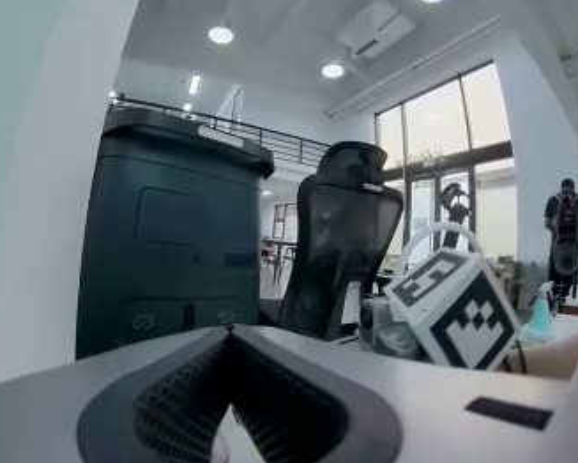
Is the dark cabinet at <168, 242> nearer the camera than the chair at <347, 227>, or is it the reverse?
the dark cabinet

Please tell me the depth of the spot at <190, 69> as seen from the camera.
512.5 cm

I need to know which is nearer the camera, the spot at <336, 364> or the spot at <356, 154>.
the spot at <336, 364>

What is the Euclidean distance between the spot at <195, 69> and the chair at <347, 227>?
603.2 cm

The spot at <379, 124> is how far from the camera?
633.0 cm

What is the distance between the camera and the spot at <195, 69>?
516.6 cm

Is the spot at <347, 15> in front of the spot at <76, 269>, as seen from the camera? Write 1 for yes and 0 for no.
0

